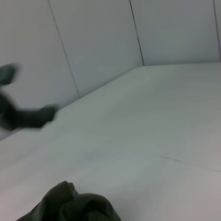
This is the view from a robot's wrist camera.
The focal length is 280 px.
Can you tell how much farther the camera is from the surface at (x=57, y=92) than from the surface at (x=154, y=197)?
58.9 cm
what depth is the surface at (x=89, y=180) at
54.9 cm
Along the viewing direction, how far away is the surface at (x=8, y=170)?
69.1 cm
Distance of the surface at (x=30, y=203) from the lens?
52.6 cm
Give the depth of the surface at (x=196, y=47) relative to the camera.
107.2 cm
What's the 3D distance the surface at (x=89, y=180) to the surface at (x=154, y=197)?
14.5 cm
